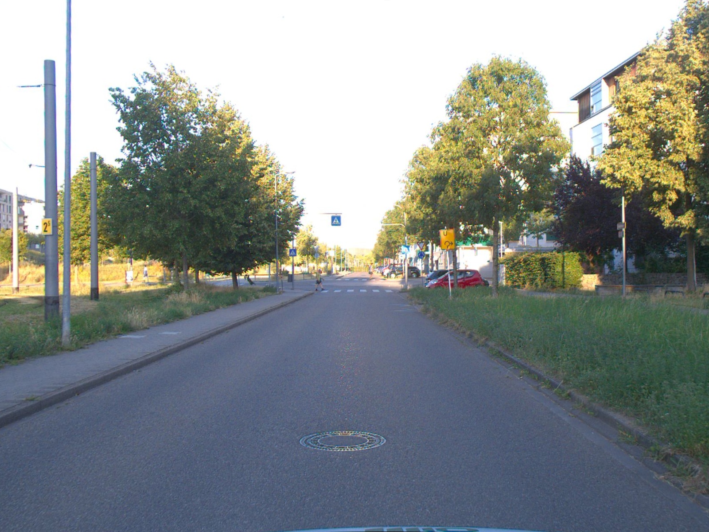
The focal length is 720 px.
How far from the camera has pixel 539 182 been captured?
80.1 ft

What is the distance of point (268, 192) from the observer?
44126 mm

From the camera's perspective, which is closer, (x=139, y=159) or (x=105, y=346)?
(x=105, y=346)

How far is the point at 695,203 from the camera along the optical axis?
26.1 metres

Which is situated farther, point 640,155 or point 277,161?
point 277,161

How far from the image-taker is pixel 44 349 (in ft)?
41.0

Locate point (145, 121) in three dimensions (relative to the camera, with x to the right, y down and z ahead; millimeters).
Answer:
(-7640, -5043, 26438)

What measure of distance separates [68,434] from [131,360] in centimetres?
508

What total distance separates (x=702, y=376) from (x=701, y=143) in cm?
2187

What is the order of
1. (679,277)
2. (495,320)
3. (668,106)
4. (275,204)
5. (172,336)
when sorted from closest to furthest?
(495,320)
(172,336)
(668,106)
(679,277)
(275,204)

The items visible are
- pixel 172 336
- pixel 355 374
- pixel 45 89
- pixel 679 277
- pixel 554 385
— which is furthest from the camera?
pixel 679 277

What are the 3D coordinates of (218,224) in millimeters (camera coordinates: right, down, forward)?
(-5106, -1493, 27121)

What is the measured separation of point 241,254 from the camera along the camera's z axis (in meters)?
44.8

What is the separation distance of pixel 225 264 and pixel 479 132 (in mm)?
24202

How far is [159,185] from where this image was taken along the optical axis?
26.6 metres

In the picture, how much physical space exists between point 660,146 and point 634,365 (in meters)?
23.8

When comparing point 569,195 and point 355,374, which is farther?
point 569,195

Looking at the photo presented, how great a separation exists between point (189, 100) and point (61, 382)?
1920cm

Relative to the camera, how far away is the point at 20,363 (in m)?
11.4

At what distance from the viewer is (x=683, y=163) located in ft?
89.6

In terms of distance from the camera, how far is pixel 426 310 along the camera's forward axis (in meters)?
26.3

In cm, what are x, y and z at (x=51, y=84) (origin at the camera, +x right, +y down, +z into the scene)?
(-784, -447, 1883)

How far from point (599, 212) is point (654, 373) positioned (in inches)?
1285
